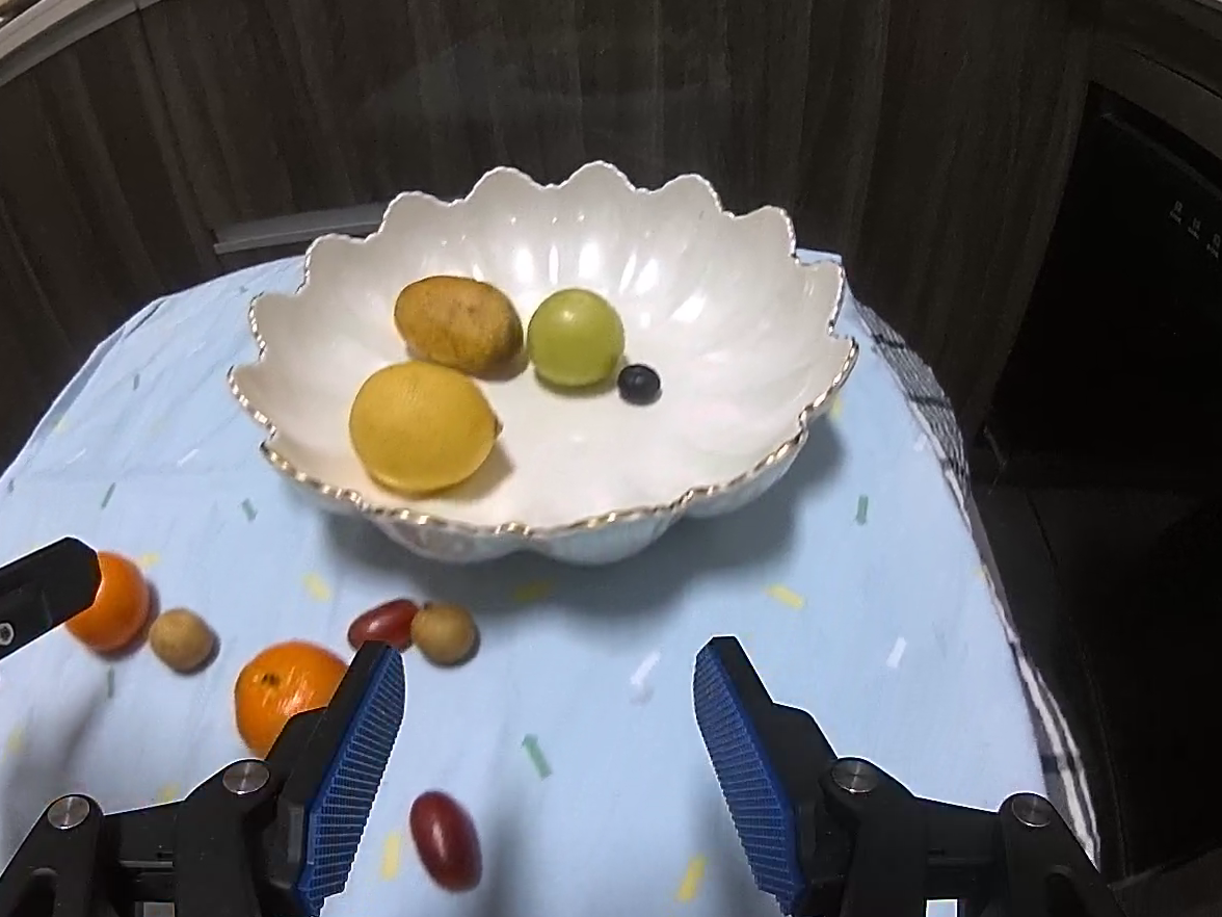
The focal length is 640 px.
If I flick the yellow lemon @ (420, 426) sideways toward whichever left-or-right border of the image is closest, does it go left or right?
Answer: left
Reading the photo as a north-up map, which of the yellow lemon or the small orange @ (287, 679) would you reach first when walking in from its southern edge?
Answer: the small orange
Which of the yellow lemon or the small orange @ (287, 679) has the larger y coordinate if y increases upward in the image?
Answer: the yellow lemon
